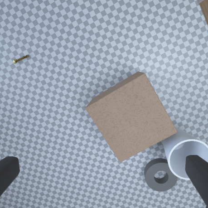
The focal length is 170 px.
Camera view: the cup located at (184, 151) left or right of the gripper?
Right.

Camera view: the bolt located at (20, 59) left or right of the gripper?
Left.

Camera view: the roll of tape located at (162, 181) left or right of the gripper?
Right.

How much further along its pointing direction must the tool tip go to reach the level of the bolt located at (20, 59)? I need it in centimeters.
~26.2 cm.

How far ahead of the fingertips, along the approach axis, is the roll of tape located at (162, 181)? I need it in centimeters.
~24.9 cm.

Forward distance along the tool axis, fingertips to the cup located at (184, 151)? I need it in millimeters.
~241 mm.

